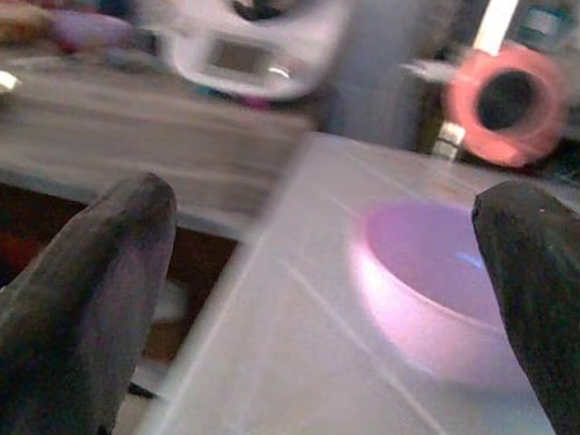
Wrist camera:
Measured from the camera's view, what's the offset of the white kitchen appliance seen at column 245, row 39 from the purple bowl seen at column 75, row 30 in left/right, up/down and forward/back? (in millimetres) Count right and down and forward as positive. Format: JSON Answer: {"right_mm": 314, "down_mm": 46, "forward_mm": -103}
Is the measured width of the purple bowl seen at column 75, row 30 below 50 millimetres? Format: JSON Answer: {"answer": false}
